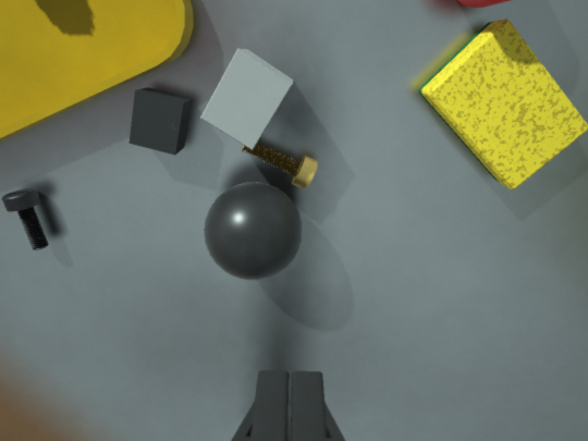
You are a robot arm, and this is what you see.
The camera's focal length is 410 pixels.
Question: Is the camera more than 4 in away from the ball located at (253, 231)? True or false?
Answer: true

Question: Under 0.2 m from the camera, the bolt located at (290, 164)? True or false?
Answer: false

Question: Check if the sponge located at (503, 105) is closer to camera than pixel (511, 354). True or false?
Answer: true

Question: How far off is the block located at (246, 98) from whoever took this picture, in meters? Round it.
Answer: Somewhere near 0.24 m.

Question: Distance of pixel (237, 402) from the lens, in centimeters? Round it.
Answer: Estimated at 40 cm.

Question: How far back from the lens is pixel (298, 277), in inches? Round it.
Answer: 14 in from the camera.

